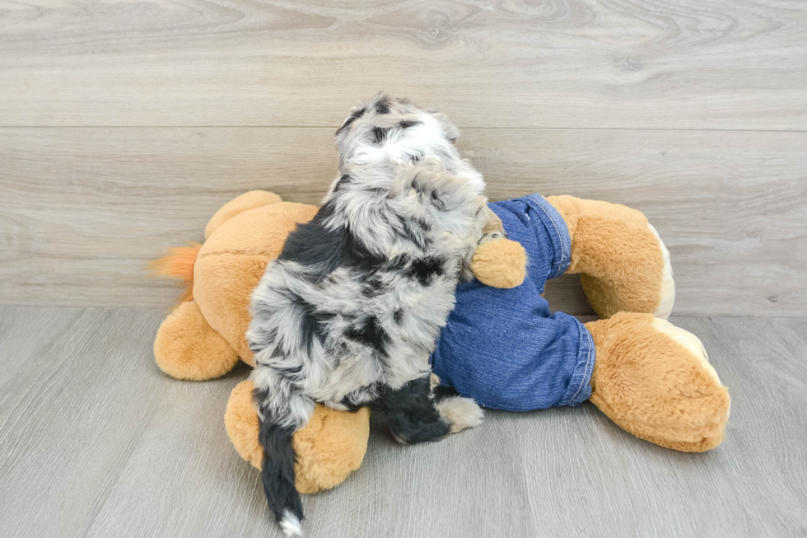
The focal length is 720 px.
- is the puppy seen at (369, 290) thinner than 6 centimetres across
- no
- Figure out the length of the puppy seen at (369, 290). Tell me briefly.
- The longest measurement of the puppy seen at (369, 290) is around 34.0 centimetres.
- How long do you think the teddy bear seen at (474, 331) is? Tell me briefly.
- The physical length of the teddy bear seen at (474, 331) comes to roughly 47.6 centimetres.
